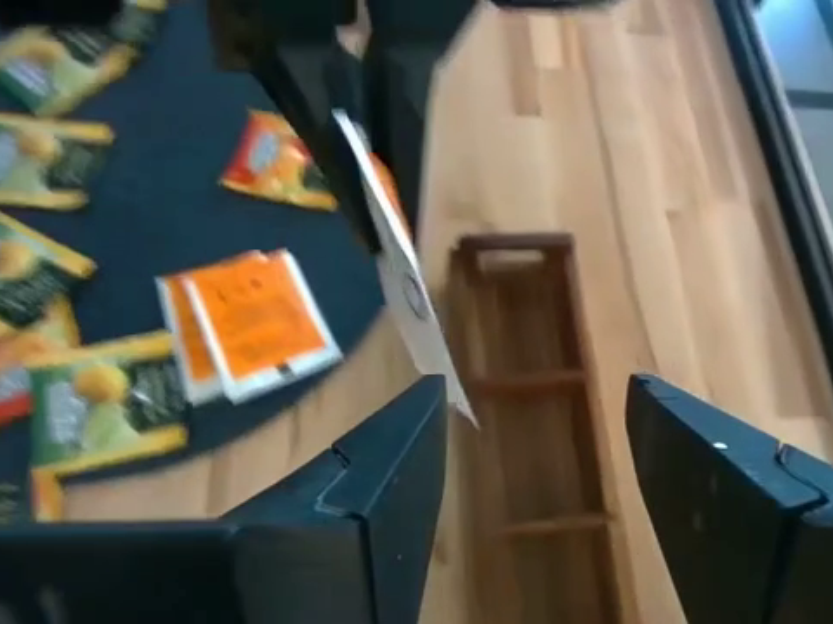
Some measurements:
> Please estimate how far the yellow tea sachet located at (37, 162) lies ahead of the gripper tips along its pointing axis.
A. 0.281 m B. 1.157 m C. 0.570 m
A
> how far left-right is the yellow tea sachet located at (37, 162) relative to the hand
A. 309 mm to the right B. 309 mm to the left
B
